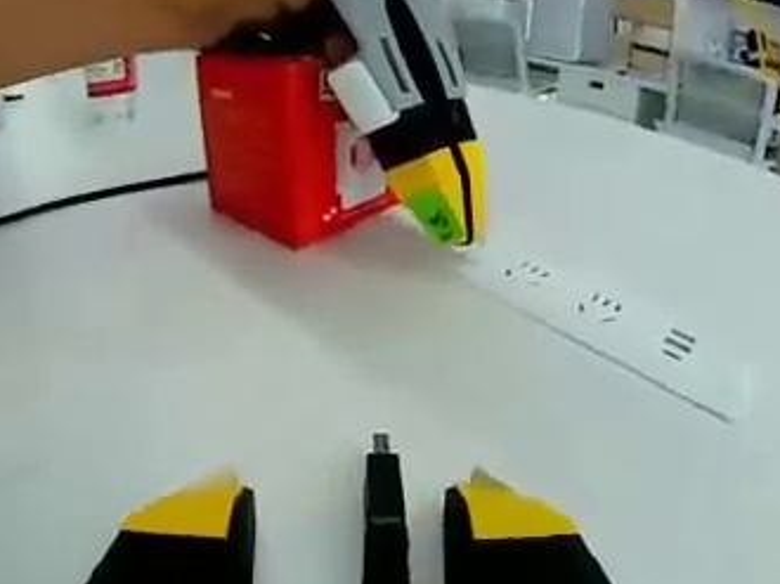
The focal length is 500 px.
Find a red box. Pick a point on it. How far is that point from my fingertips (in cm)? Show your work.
Where the fingertips would meet: at (385, 445), depth ≈ 12.8 cm
Red box: at (294, 171), depth ≈ 24.2 cm
Ahead = object depth - fingertip depth = 24.2 - 12.8 = 11.4 cm
Right of the fingertips ≈ -3.6 cm
Down from the fingertips ≈ -9.0 cm
Distance = √(ahead² + right² + down²) = √(11.4² + (-3.6)² + (-9.0)²) = 15.0 cm
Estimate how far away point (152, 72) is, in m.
0.962
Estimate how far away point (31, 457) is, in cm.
12.6
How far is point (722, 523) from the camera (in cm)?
10.3
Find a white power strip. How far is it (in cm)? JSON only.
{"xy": [618, 325], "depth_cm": 20.4}
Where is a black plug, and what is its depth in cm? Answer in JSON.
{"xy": [388, 544], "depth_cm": 9.2}
